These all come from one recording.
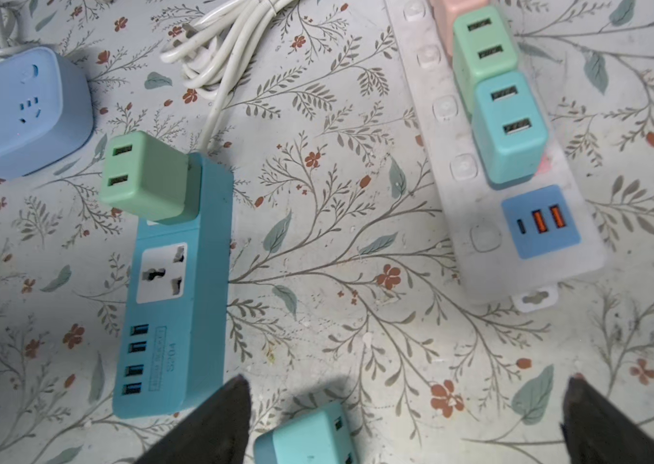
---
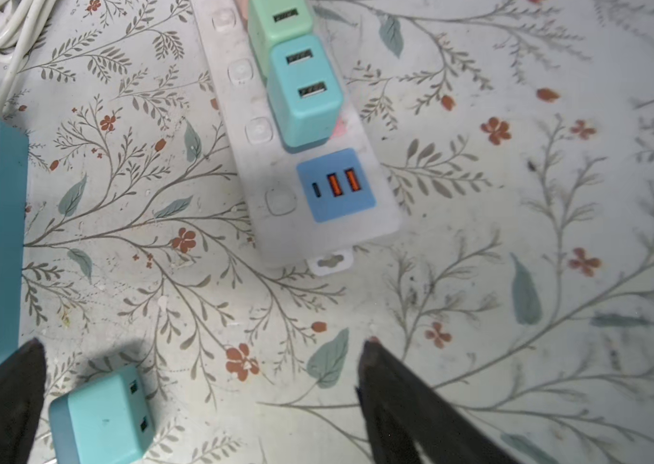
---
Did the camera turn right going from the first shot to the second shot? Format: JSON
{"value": "yes"}
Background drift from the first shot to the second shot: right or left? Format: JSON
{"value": "left"}
